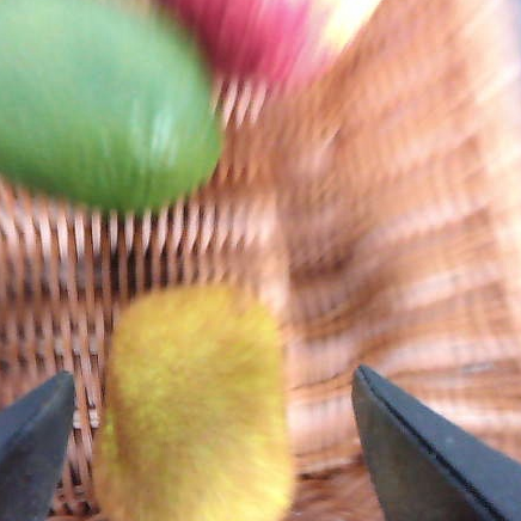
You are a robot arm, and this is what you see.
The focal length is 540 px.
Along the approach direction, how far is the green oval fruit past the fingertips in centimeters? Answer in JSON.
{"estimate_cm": 3.8}
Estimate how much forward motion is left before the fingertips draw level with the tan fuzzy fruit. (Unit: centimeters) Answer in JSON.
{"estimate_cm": 1.0}
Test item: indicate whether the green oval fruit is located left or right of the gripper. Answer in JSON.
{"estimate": "left"}
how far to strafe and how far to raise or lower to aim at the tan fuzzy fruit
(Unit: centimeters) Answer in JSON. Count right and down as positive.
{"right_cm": -0.6, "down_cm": 1.6}
